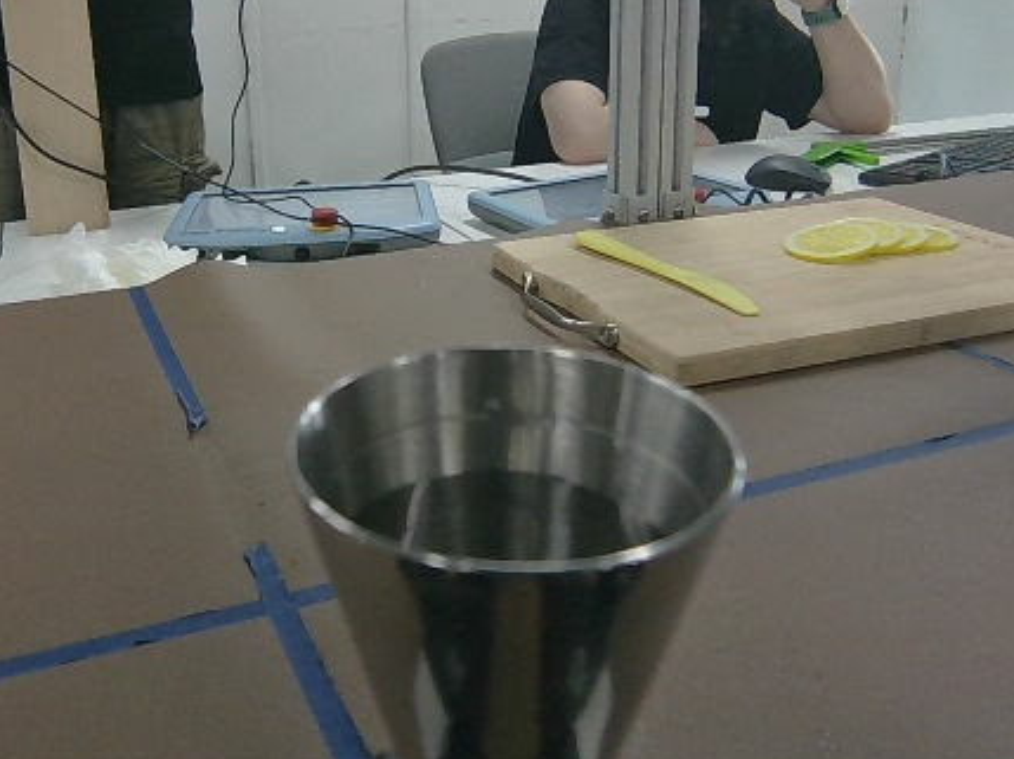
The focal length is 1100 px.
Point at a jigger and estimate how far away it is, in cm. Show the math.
Position in the image: (521, 670)
Edge pixels: (327, 568), (698, 568)
Size in the image = 698 − 327 = 371 px
Real size ≈ 6.4 cm
Distance = focal length × real size / size in the image = 1100 × 6.4 / 371 = 19.0 cm
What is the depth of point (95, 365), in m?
0.61
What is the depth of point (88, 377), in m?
0.60
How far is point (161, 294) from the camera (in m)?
0.72
